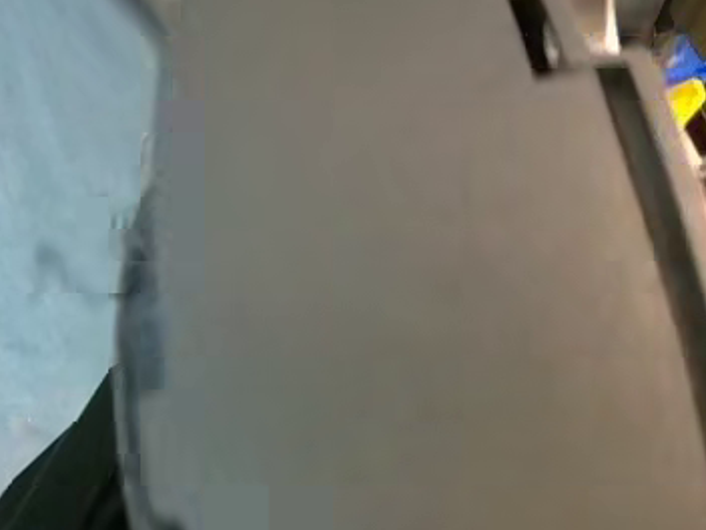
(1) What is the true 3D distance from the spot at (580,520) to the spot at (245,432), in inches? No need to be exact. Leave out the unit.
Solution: 1
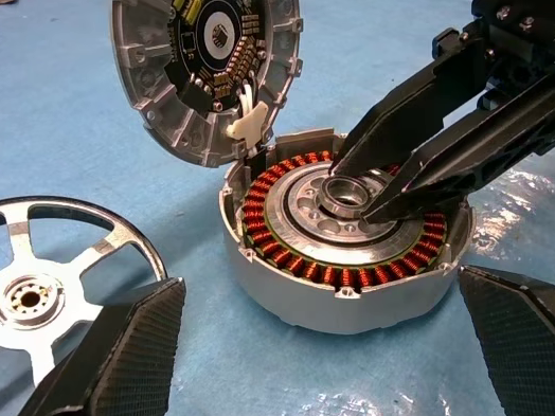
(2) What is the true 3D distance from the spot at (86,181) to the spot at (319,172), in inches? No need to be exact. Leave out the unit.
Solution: 5
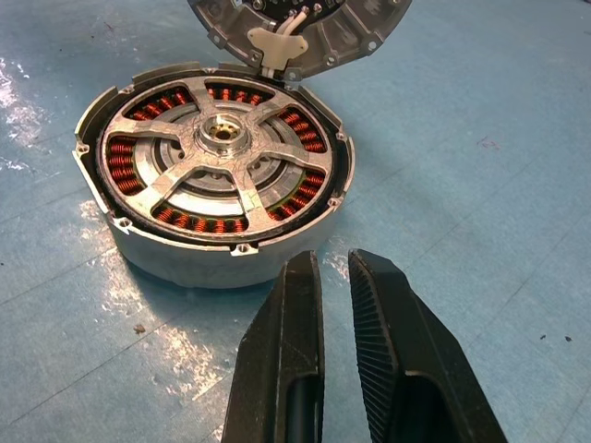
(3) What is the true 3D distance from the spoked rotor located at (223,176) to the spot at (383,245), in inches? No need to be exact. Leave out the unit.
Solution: 3
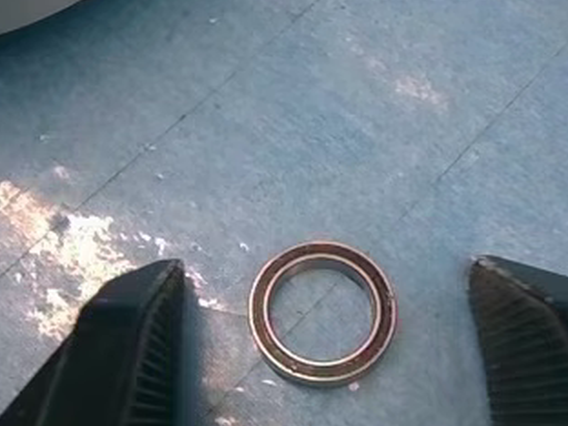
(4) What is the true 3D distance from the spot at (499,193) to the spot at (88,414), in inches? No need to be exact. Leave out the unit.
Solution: 3
